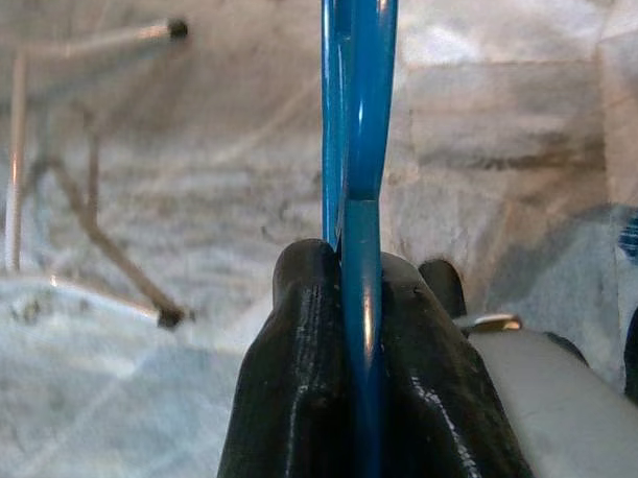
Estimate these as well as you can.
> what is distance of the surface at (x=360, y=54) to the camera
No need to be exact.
About 6 centimeters
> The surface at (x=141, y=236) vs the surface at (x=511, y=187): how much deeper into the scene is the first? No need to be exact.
About 11 centimeters
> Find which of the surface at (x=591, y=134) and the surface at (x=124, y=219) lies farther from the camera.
The surface at (x=124, y=219)
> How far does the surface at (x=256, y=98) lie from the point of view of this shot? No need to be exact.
About 70 centimeters
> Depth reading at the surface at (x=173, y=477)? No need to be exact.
About 71 centimeters
